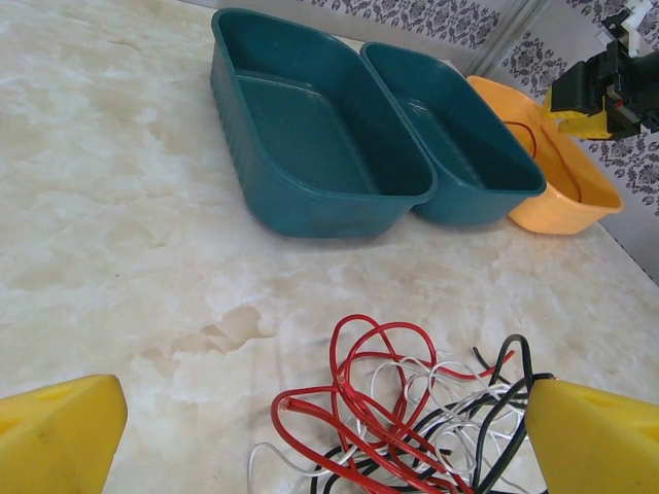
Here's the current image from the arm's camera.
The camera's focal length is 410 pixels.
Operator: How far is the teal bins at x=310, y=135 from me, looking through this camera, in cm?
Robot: 41.2 cm
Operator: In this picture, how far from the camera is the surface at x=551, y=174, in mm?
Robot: 577 mm
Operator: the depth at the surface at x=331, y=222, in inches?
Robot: 11.9 in
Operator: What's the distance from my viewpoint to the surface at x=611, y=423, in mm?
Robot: 70 mm
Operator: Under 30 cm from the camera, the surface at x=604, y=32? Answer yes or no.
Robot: No
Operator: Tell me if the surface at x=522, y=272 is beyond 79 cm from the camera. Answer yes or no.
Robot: No
